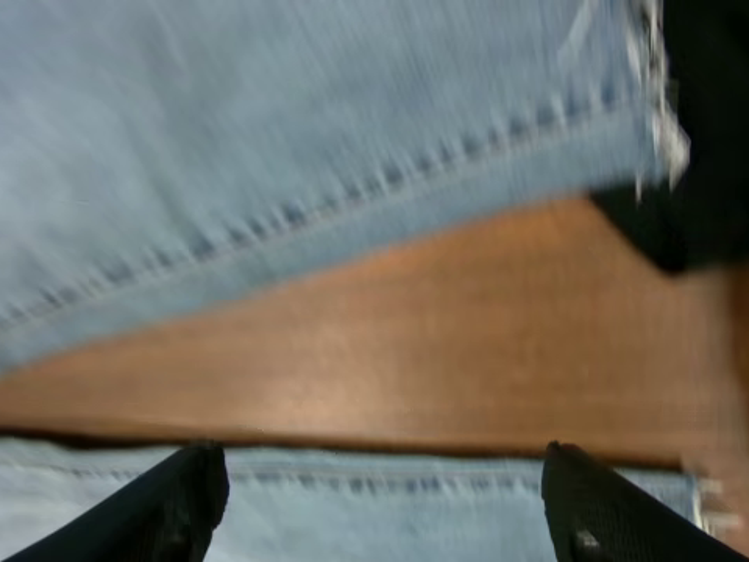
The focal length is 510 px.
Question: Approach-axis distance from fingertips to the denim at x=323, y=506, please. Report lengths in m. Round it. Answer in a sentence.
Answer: Ignoring sideways offset, the denim at x=323, y=506 is ahead of the fingertips along the gripper's axis by 0.12 meters.

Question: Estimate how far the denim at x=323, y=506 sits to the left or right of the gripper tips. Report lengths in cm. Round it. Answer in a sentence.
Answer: I need to move sideways to line up with the denim at x=323, y=506, and the move is 3 centimeters left.

